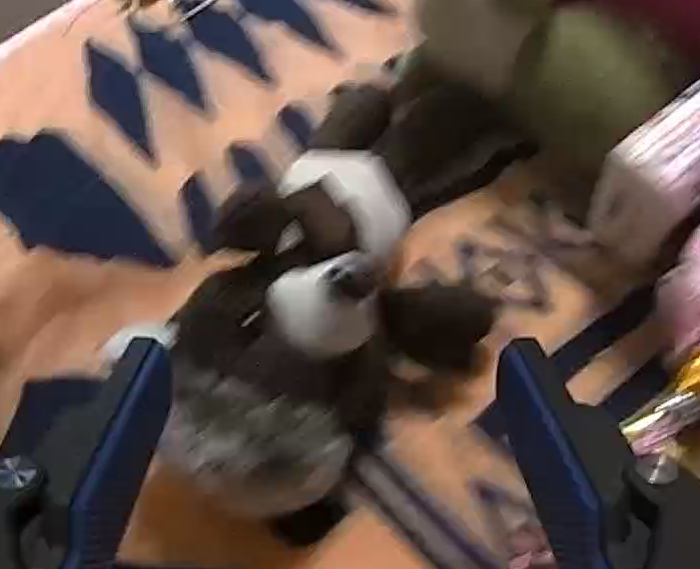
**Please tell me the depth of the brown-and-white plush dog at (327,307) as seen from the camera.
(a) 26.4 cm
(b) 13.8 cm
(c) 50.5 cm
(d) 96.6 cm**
b

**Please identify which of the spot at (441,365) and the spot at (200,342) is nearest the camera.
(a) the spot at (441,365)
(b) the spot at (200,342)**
b

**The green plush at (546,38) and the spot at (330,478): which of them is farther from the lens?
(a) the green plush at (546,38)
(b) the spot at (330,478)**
a

